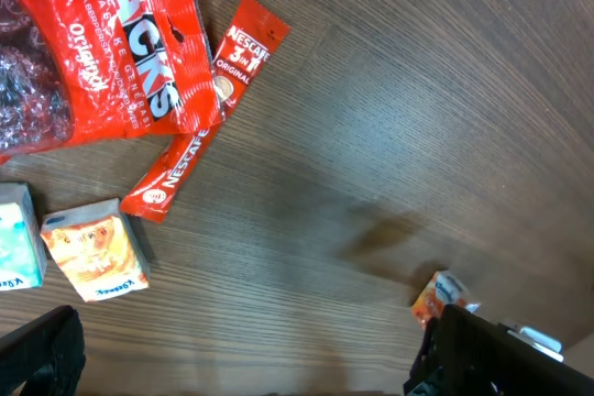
### Is 22 centimeters more than the distance from the fingertips to the red snack bag @ (74, 77)? Reply YES or NO.
YES

